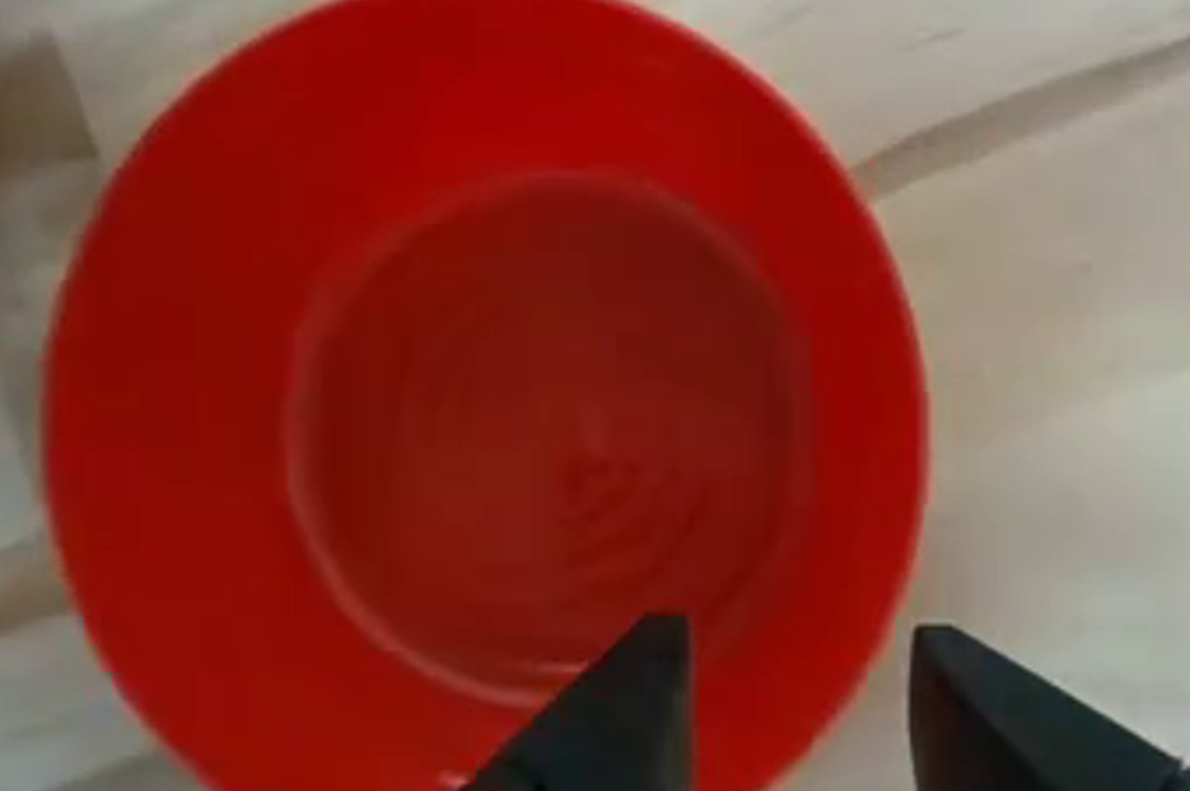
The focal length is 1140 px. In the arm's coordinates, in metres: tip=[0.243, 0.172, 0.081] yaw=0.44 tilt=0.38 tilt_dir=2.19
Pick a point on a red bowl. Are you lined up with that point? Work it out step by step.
Red bowl: pixel (484, 386)
Going straight down, the gripper lands at: (809, 615)
Gap right in the picture ≈ -0.053 m
Gap up in the picture ≈ 0.035 m
Picture right, in the arm's axes = (cos(yaw), sin(yaw)) = (cos(0.44), sin(0.44)) = (0.905, 0.426)
Picture up, in the arm's axes = (-sin(yaw), cos(yaw)) = (-0.426, 0.905)
Move = gap right × picture right + gap up × picture up = -0.053 × (0.905, 0.426) + 0.035 × (-0.426, 0.905) = (-0.063, 0.009) m
New position = tip + move = (0.243, 0.172) + (-0.063, 0.009) = (0.180, 0.181) m
Length of the move = √((-0.063)² + 0.009²) = 0.064 m
Lined up (within 0.02 m)? 0.064 ≥ 0.02, so no
